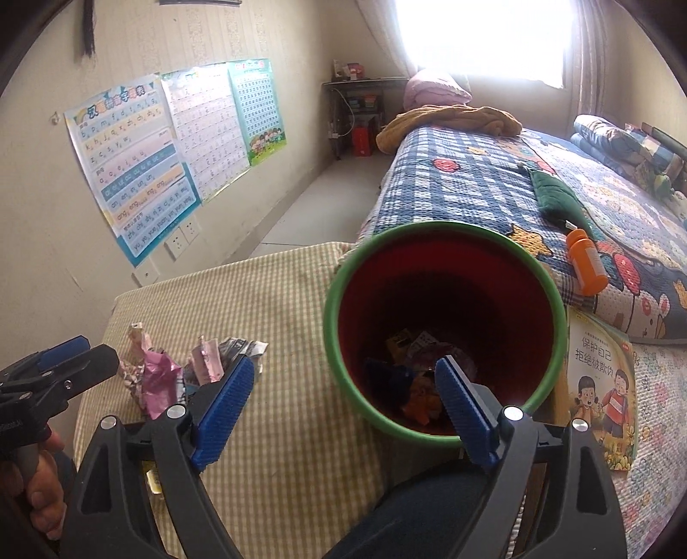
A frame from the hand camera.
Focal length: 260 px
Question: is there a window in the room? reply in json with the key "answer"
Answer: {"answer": "yes"}

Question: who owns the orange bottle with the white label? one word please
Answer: unknown

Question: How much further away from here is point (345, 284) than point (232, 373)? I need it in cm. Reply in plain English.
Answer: Along the optical axis, point (345, 284) is offset behind point (232, 373) by 17.5 cm.

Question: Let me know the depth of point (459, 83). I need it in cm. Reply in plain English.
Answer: The distance between the camera and point (459, 83) comes out to 159.3 cm.

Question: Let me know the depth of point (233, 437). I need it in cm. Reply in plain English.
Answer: Relative to the camera, point (233, 437) sits at a depth of 26.1 cm.

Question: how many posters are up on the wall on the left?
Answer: there are three posters on the wall.

